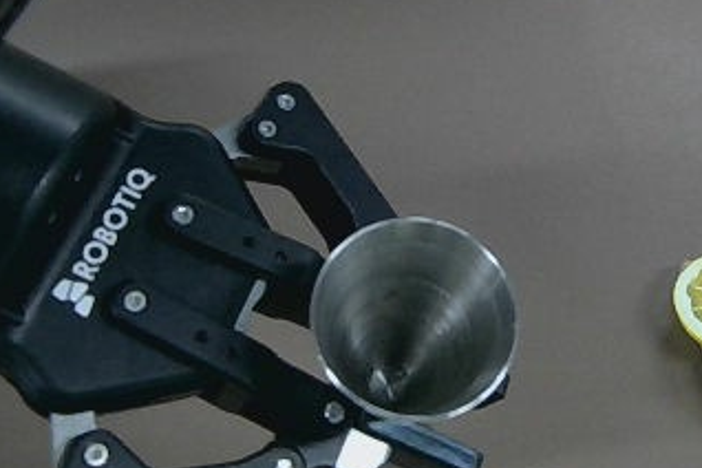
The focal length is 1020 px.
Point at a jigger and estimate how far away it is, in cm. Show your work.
Location: (411, 301)
Edges: (313, 310), (515, 326)
Size in pixels = sqrt((515 - 313)^2 + (326 - 310)^2) = 203 px
Physical size ≈ 4.9 cm
Depth = focal length * physical size / size in pixels = 1020 * 4.9 / 203 = 24.6 cm
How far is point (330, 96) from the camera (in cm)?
62.5
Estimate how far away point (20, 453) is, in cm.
47.8
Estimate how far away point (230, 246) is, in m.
0.26
